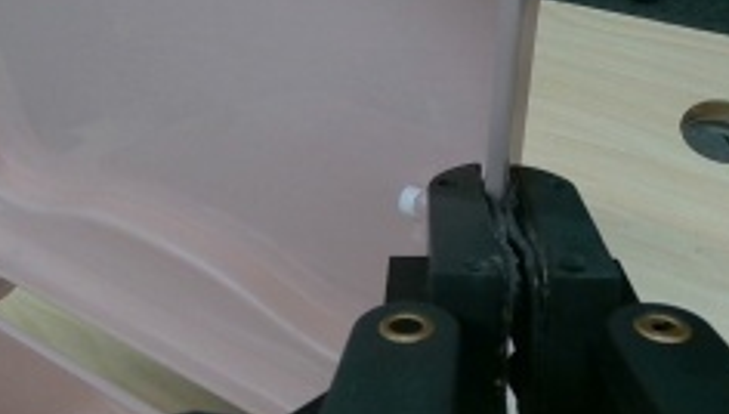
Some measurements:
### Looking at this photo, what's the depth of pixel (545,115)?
40.2 cm or so.

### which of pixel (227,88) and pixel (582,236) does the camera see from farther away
That's pixel (227,88).

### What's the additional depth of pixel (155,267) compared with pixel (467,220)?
My estimate is 13.8 cm.

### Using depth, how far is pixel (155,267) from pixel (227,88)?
It's about 7.5 cm.

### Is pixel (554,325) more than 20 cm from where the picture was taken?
No.

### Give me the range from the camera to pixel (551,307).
Depth: 7.5 cm.

